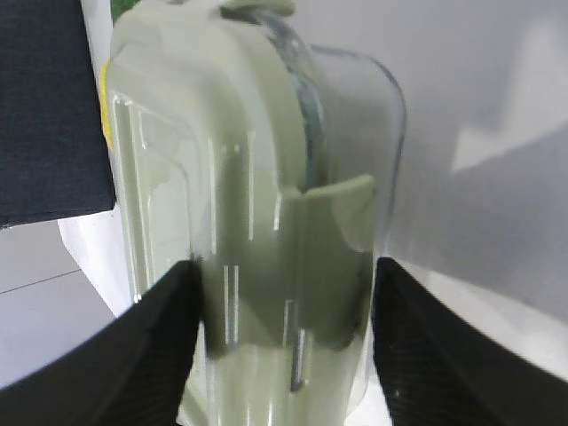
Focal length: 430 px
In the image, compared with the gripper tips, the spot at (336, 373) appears lower.
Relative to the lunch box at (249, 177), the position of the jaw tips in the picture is lower.
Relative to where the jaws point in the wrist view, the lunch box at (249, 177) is 4 cm up.
